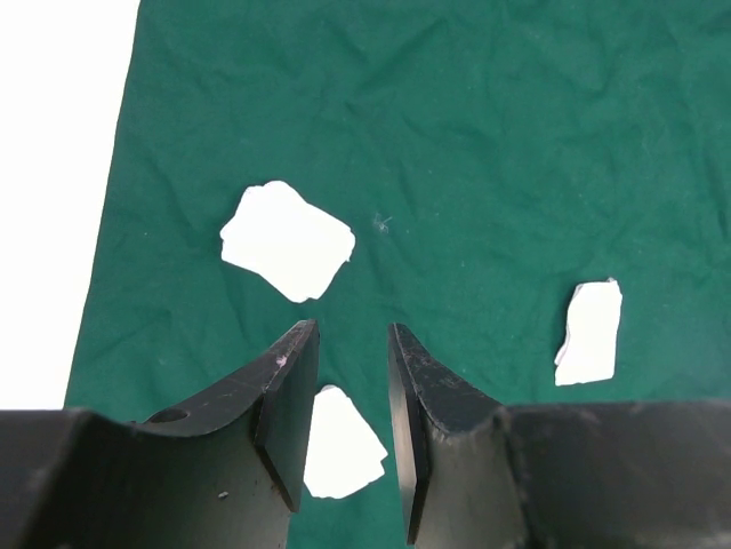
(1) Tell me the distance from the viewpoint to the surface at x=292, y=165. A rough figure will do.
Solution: 26 cm
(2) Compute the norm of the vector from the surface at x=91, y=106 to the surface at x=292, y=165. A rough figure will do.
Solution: 11 cm
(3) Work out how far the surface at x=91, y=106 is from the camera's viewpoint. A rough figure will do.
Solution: 23 cm
